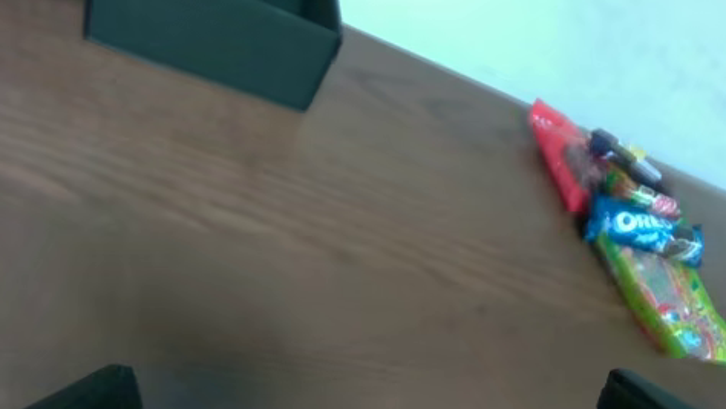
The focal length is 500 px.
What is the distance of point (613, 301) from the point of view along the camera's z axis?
49.3 cm

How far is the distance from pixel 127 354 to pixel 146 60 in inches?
9.47

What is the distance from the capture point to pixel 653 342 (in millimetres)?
479

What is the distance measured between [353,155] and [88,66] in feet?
0.700

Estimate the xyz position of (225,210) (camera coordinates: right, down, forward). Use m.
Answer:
(-0.092, 0.004, 0.336)

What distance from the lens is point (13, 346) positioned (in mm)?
228

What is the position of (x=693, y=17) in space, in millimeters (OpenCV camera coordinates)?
(455, -258, 684)

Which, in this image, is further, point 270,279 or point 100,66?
point 100,66

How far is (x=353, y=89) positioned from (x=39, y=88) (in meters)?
0.277

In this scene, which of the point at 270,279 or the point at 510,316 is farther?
the point at 510,316

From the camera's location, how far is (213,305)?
288 mm

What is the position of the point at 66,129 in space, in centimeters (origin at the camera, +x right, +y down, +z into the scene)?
(-18.9, -4.8, 31.7)

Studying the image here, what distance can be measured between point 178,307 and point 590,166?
485mm

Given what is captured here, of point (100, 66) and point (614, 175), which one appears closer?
point (100, 66)

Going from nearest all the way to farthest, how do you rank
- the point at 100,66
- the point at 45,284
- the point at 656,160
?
1. the point at 45,284
2. the point at 100,66
3. the point at 656,160

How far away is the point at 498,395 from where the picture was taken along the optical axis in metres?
0.346

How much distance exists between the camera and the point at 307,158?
41.0 cm

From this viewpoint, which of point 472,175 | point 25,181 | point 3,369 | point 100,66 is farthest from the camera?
point 472,175

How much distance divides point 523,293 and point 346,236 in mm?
171

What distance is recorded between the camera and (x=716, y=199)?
0.851 m

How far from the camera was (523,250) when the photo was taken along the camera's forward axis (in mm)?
473

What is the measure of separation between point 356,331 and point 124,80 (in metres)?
0.247

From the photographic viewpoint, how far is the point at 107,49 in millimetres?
379
